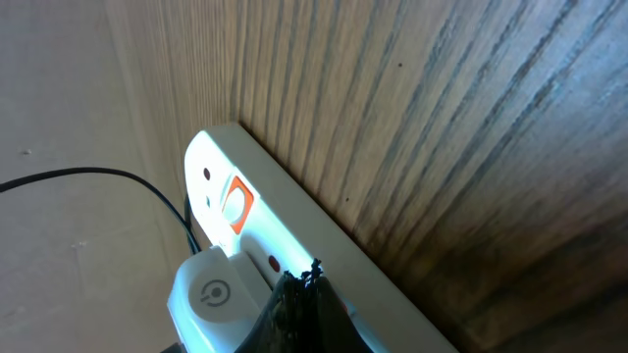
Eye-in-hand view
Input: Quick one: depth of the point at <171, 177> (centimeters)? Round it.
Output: It's roughly 32cm from the lens.
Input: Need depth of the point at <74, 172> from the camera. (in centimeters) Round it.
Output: Roughly 39cm from the viewpoint.
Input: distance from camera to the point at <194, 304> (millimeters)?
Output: 102mm or so.
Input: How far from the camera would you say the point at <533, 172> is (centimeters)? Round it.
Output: I'd estimate 6cm.
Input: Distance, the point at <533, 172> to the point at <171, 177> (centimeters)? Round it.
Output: Estimated: 32cm.
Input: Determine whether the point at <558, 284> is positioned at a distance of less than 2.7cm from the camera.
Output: No
